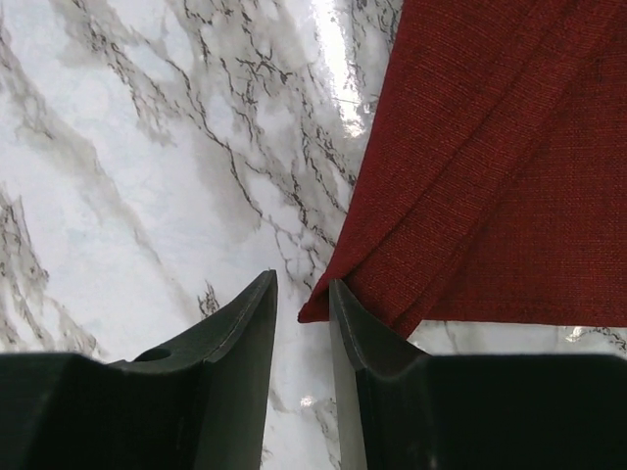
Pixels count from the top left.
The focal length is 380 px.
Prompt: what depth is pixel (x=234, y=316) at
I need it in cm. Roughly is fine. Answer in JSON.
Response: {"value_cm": 10}

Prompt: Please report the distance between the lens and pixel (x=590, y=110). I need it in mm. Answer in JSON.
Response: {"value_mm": 142}

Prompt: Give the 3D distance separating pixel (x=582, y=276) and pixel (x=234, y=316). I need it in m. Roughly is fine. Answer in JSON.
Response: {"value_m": 0.14}

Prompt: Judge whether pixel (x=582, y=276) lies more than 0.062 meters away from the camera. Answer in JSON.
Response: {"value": true}

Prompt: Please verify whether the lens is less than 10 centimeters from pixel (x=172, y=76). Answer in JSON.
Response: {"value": false}

